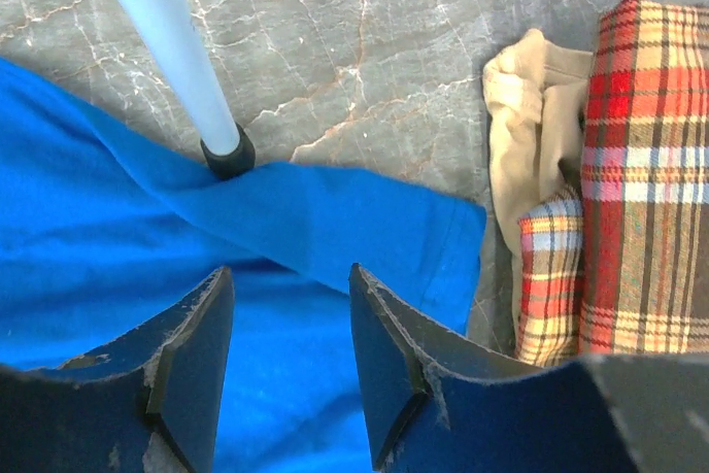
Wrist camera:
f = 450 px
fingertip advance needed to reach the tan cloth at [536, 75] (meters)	0.113
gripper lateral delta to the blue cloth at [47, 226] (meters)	0.095 left
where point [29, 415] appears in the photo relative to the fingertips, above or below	below
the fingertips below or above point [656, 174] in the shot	below
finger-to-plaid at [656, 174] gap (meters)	0.144
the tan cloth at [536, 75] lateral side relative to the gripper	right
